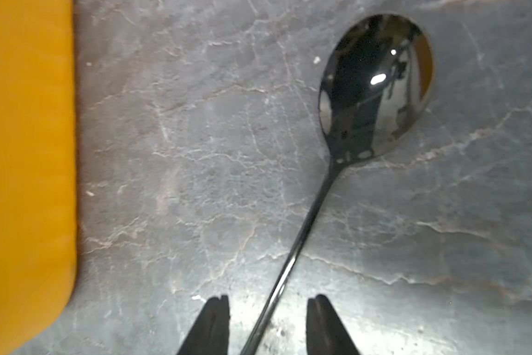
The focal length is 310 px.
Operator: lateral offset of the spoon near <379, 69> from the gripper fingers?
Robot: Looks like 3.7 centimetres right.
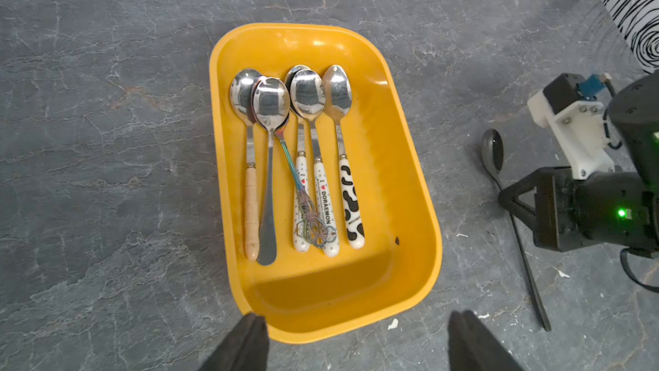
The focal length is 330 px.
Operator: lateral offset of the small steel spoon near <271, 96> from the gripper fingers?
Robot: Looks like 8.3 centimetres left.
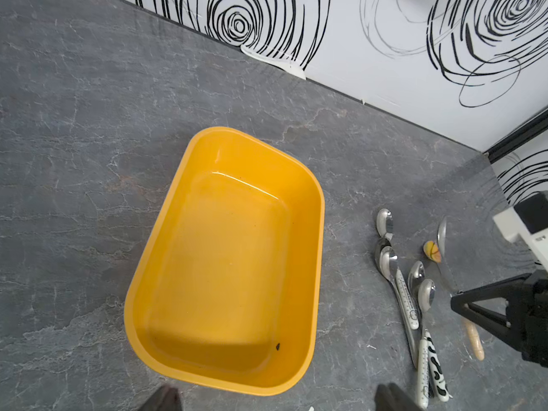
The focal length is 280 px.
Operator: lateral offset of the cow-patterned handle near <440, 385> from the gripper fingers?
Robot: Looks like 21.8 centimetres right.
